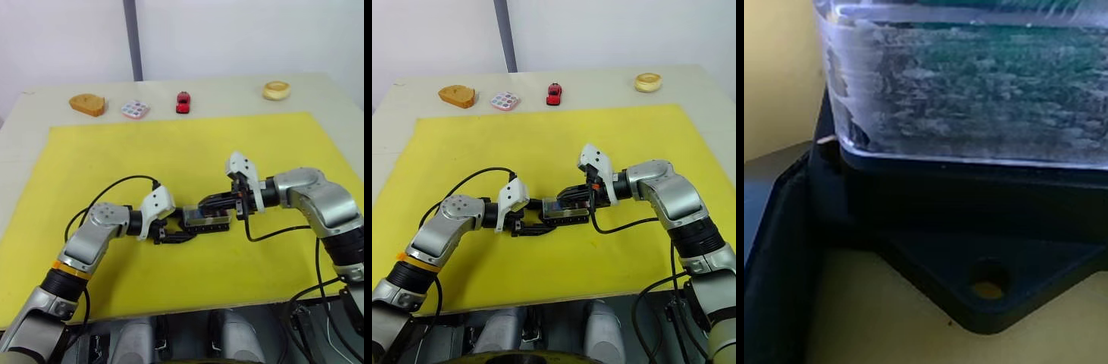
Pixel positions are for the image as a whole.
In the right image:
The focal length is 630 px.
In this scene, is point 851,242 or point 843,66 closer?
point 843,66

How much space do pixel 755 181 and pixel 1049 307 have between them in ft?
0.148

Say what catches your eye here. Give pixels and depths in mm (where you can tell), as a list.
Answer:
- clear cover [1019, 0]
- fuse box [989, 210]: 78 mm

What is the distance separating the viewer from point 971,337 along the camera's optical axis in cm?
9.0

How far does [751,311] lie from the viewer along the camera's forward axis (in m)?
0.063

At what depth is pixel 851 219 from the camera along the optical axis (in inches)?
3.22

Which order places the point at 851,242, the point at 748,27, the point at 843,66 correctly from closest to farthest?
the point at 843,66 → the point at 851,242 → the point at 748,27

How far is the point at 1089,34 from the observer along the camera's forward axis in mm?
61

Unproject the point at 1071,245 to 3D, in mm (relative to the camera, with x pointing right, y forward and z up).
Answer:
(18, 82, -8)

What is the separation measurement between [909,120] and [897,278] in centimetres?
3.1

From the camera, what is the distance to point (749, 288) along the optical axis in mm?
63

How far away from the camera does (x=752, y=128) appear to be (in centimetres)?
10.3

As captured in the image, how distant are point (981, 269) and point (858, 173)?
0.067 feet

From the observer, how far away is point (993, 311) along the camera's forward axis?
0.079m

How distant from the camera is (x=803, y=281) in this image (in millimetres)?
81

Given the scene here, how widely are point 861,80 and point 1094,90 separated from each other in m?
0.025

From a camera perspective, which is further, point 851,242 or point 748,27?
point 748,27

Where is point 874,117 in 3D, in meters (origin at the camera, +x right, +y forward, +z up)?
(-0.006, 0.070, 0.007)
